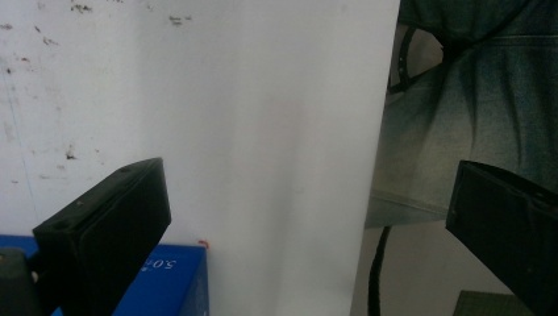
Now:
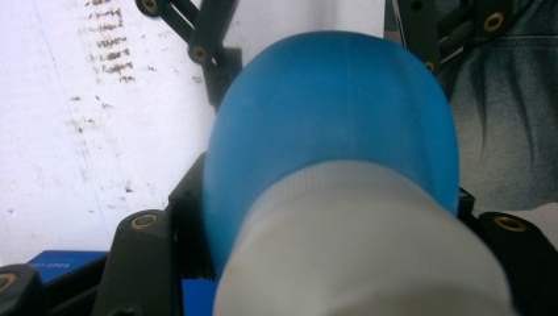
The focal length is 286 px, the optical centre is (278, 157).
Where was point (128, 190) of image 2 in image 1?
[69, 156]
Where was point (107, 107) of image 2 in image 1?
[50, 43]
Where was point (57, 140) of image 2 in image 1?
out of view
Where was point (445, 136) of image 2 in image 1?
moved
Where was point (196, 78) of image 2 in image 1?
[175, 19]
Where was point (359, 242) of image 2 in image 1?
out of view
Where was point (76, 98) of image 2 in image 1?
[7, 26]
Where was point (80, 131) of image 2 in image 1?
[9, 71]
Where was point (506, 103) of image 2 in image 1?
[496, 103]
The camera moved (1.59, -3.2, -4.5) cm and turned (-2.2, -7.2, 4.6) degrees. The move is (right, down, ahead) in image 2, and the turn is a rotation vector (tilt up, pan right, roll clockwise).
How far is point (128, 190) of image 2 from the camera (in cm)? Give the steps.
Match in image 1: (69, 156)
Lens distortion: small
Without the rotation = (69, 156) rotated by (2.2, 7.2, -4.6) degrees = (120, 160)
Disparity in y = 160 - 190 = -30 px
Pixels from centre = 160 - 157 = 3 px
Depth = (focal length * move down - pixels from centre * move ahead) / disparity = (286 * (-3.2) - 3 * (-4.5)) / (-30) = (-915.2 - (-13.5)) / (-30) = -901.7 / (-30) = 30.1 cm
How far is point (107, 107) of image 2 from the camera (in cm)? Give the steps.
Match in image 1: (50, 43)
Lens distortion: small
Without the rotation = (50, 43) rotated by (2.2, 7.2, -4.6) degrees = (93, 57)
Disparity in y = 57 - 107 = -50 px
Pixels from centre = 57 - 157 = -100 px
Depth = (focal length * move down - pixels from centre * move ahead) / disparity = (286 * (-3.2) - (-100) * (-4.5)) / (-50) = (-915.2 - 450) / (-50) = -1365.2 / (-50) = 27.3 cm
